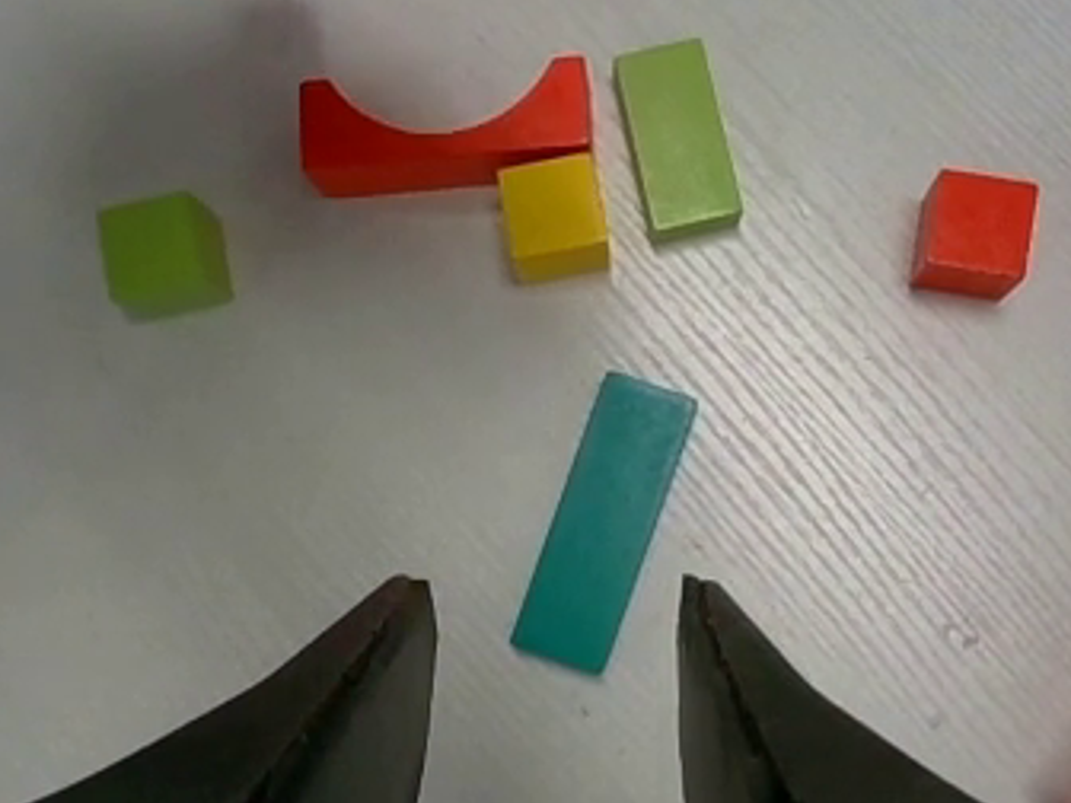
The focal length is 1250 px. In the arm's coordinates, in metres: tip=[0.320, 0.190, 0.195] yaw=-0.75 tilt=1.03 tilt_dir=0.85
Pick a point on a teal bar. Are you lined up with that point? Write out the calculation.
Teal bar: pixel (600, 517)
Where the gripper would land if lowered vertically: (612, 633)
Gap right in the picture ≈ -0.003 m
Gap up in the picture ≈ 0.030 m
Picture right, in the arm's axes = (cos(yaw), sin(yaw)) = (cos(-0.75), sin(-0.75)) = (0.732, -0.682)
Picture up, in the arm's axes = (-sin(yaw), cos(yaw)) = (0.682, 0.732)
Move = gap right × picture right + gap up × picture up = -0.003 × (0.732, -0.682) + 0.030 × (0.682, 0.732) = (0.018, 0.024) m
New position = tip + move = (0.320, 0.190) + (0.018, 0.024) = (0.338, 0.214) m
Distance to move = √(0.018² + 0.024²) = 0.030 m
Lined up (within 0.02 m)? 0.030 ≥ 0.02, so no
